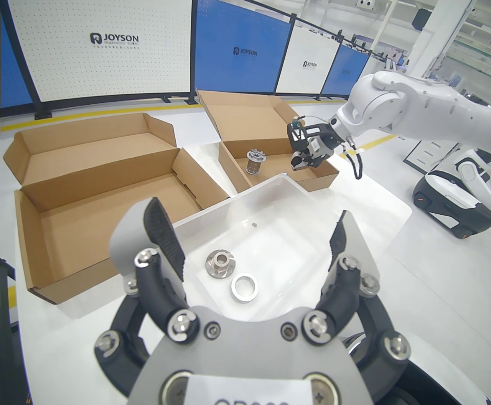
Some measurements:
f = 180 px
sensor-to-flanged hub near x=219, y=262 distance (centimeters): 36
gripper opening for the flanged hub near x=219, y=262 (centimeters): 6
